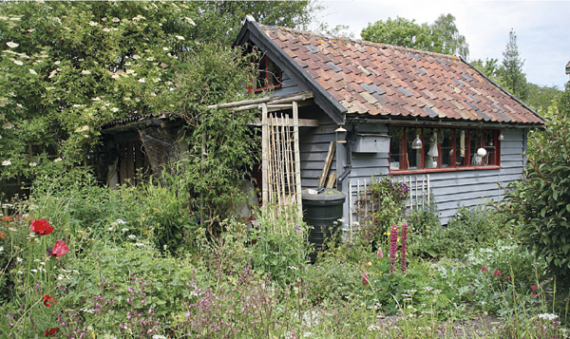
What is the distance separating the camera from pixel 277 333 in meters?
2.78

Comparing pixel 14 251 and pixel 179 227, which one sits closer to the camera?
pixel 14 251

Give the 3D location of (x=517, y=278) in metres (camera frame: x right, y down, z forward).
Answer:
(2.63, 1.24, 4.45)

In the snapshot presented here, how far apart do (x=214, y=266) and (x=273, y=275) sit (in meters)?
1.26

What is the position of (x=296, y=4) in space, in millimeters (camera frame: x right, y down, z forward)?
(607, -8444, 20062)

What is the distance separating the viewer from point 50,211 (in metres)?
4.30

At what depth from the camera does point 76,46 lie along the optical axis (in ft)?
33.1

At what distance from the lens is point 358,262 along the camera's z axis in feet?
18.8

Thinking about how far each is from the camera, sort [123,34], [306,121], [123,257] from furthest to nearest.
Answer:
[123,34] → [306,121] → [123,257]

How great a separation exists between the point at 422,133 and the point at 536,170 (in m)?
5.43

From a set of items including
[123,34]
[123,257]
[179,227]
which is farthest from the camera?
[123,34]

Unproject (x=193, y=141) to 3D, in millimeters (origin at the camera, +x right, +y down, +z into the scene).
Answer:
(-1594, -479, 6828)

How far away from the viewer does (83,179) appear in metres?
8.27

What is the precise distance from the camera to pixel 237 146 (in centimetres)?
655

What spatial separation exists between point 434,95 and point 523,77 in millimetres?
21790

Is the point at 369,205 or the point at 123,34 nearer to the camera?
the point at 369,205

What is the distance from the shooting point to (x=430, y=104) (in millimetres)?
8859

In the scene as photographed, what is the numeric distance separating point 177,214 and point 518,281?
449 centimetres

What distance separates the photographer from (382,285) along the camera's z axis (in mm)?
4438

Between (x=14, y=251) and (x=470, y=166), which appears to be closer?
(x=14, y=251)

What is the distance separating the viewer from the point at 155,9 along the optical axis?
11656 millimetres

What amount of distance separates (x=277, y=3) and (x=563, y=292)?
19.1 meters

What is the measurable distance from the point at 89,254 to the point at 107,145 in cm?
711
